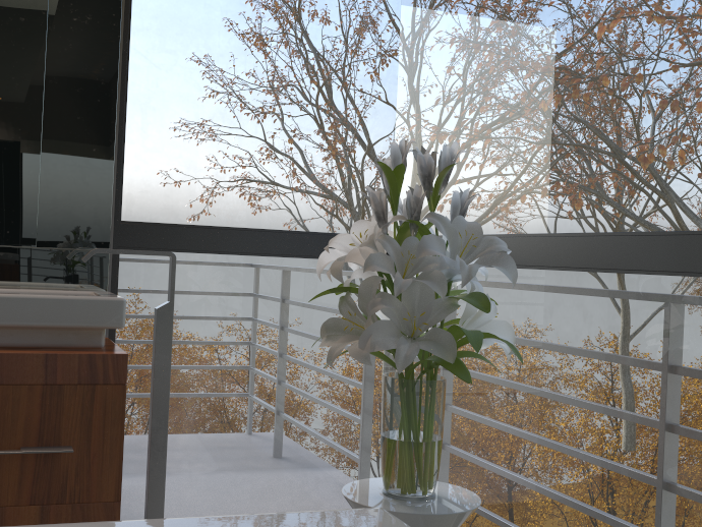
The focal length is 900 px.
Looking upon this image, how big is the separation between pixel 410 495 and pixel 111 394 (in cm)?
91

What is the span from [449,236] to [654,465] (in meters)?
52.0

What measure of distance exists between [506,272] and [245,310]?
3.75 m

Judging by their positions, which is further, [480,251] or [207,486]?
[207,486]

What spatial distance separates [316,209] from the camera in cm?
581

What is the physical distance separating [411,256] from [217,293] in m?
7.23

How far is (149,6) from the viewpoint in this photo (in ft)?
18.1

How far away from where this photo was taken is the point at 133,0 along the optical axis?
5231 mm

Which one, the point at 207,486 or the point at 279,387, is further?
the point at 279,387

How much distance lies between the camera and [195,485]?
25.6 ft

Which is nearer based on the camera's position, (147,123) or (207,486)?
(147,123)

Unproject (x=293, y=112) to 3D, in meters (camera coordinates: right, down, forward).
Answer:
(-0.37, -0.97, 5.76)

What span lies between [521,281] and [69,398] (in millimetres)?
2675

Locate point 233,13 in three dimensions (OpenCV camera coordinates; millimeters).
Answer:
(-749, -1592, 5700)

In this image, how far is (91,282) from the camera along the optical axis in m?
2.83

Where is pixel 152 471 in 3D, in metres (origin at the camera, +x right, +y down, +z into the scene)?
(-0.59, 0.61, 2.64)

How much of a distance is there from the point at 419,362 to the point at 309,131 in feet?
13.2

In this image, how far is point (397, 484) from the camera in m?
1.96

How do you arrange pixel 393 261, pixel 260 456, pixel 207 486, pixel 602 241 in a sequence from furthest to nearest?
pixel 260 456, pixel 207 486, pixel 602 241, pixel 393 261

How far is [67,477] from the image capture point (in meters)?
2.37

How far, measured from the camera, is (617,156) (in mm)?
12734

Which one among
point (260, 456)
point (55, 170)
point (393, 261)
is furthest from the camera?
point (260, 456)

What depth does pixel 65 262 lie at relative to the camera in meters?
2.80
